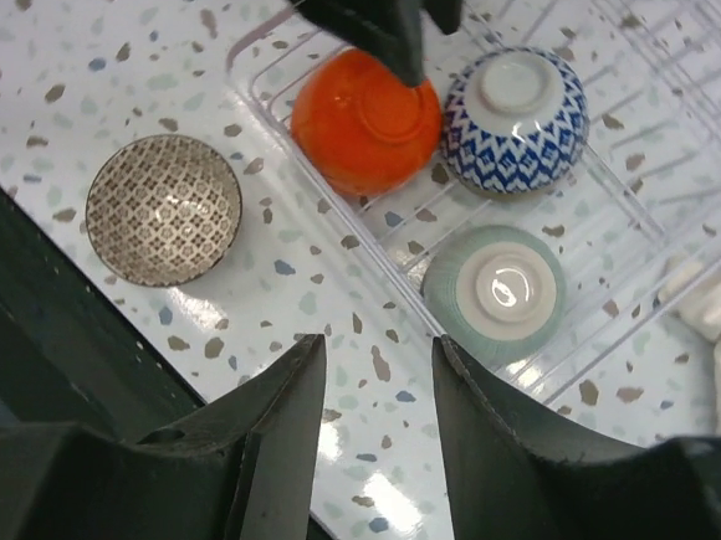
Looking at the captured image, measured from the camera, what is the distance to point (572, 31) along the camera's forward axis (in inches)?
17.35

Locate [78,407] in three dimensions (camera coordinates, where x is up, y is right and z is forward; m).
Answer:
(-0.114, -0.232, 0.405)

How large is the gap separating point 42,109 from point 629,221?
529 millimetres

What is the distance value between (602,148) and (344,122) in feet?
0.791

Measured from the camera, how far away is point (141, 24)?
460 mm

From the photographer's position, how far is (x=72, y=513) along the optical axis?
3.6 centimetres

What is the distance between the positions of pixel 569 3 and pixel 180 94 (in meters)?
0.364

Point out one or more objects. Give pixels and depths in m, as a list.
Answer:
- brown patterned bowl (163, 209): 0.420 m

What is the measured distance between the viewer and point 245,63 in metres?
0.450

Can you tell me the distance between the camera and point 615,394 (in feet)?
1.286

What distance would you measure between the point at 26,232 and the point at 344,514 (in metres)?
0.363

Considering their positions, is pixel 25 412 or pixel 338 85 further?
pixel 25 412

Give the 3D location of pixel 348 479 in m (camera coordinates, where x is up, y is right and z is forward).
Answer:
(-0.171, -0.010, 0.392)

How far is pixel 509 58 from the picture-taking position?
1.123 ft

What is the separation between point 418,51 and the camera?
246 millimetres

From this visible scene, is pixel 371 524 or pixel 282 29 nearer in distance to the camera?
pixel 371 524

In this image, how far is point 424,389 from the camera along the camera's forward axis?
1.313 ft

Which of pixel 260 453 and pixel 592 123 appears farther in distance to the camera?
pixel 592 123
